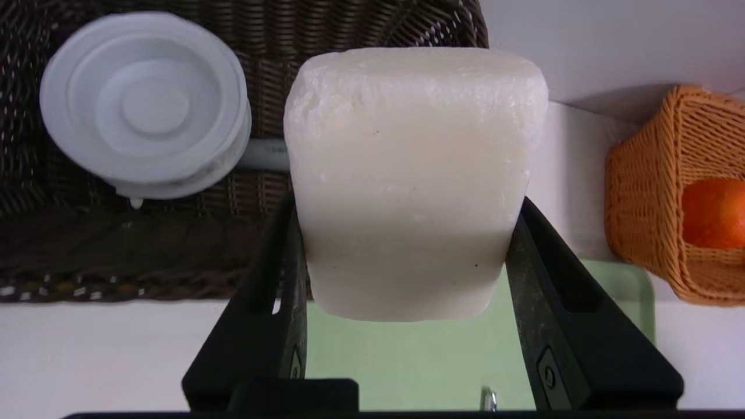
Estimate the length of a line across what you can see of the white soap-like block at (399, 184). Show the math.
True span ≈ 5.5 cm
Edge pixels: (293, 184), (527, 184)
Apparent span = 527 − 293 = 234 px
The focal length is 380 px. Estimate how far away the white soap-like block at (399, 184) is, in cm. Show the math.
Depth = focal length × true span ÷ apparent span = 380 × 5.5 ÷ 234 = 8.9 cm
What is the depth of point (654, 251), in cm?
33.6
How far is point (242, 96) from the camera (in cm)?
23.8
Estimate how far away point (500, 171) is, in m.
0.085
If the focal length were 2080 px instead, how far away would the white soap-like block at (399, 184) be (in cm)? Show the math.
Depth = focal length × true span ÷ apparent span = 2080 × 5.5 ÷ 234 = 48.9 cm
